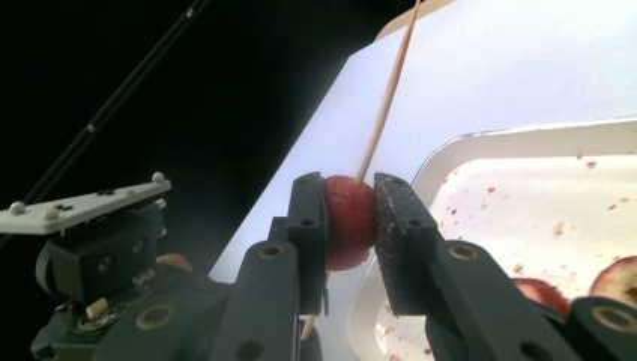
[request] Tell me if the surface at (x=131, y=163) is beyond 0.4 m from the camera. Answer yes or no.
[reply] yes
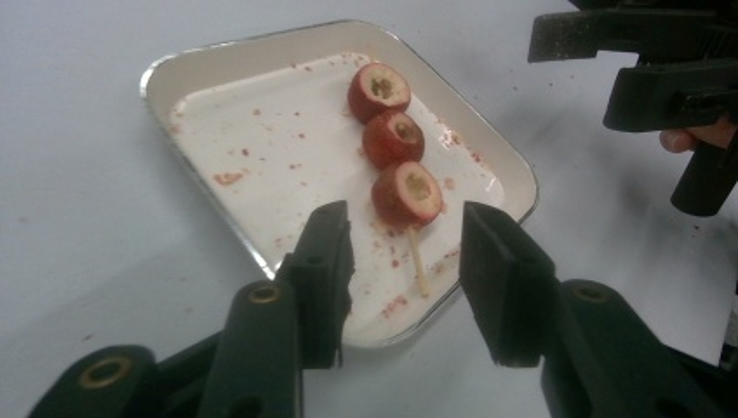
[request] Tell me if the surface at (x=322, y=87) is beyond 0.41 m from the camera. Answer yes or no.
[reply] no
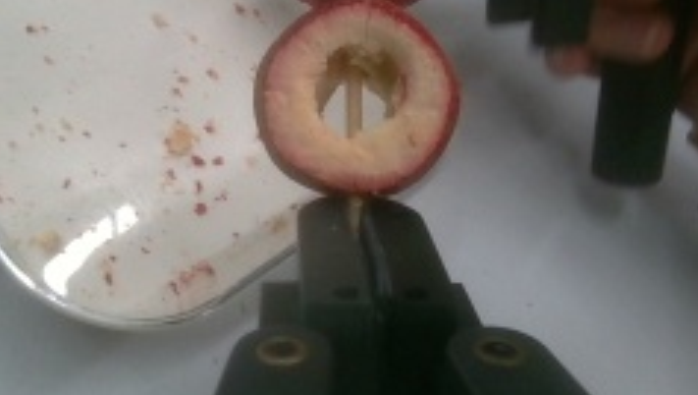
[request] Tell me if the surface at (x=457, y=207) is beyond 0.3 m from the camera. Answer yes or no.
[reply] no
